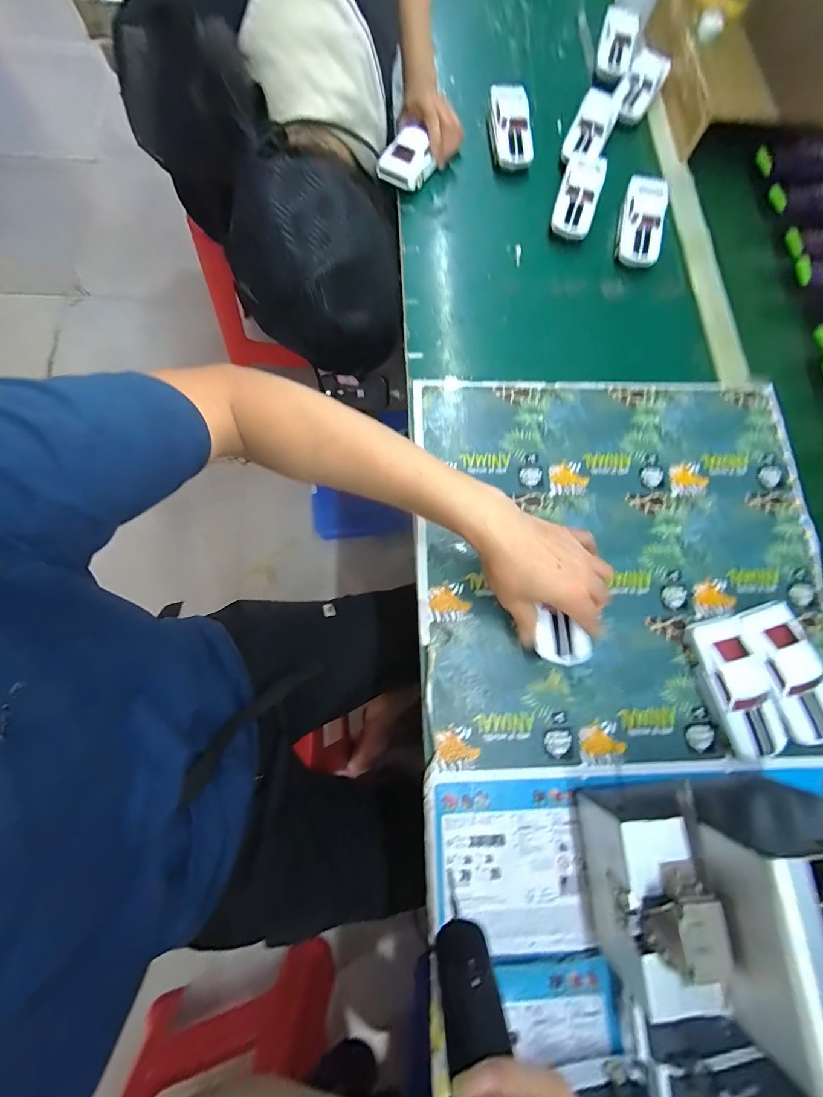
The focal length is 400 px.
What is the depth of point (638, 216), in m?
0.519
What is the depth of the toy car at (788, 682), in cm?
39.7
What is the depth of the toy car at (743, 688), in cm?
39.1
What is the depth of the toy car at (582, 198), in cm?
54.2
